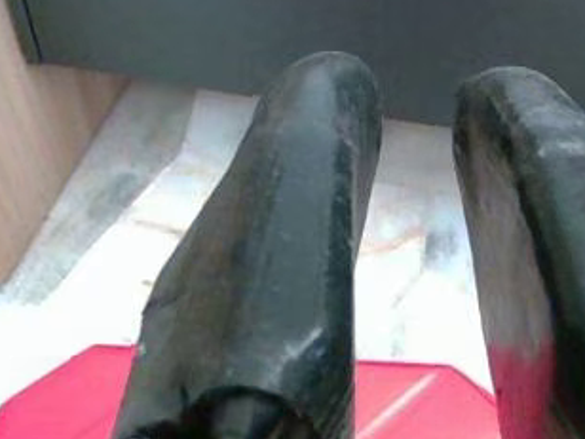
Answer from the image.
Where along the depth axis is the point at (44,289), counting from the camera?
965mm
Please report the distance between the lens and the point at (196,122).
1150mm
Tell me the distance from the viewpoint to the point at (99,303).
953mm
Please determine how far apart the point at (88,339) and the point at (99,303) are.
49mm
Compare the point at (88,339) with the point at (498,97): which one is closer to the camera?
the point at (498,97)
